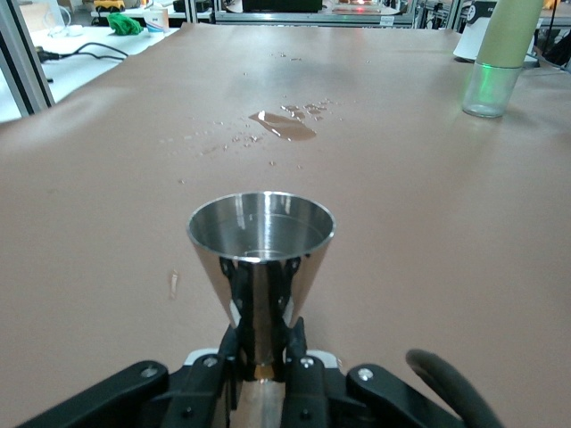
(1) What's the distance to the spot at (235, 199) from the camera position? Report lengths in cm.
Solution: 13.2 cm
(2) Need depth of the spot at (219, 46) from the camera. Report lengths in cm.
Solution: 111.4 cm
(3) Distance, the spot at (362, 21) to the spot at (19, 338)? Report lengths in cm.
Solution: 232.9 cm
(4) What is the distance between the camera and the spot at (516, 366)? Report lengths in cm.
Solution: 22.3 cm
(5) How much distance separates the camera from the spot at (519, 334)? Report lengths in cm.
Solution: 24.3 cm
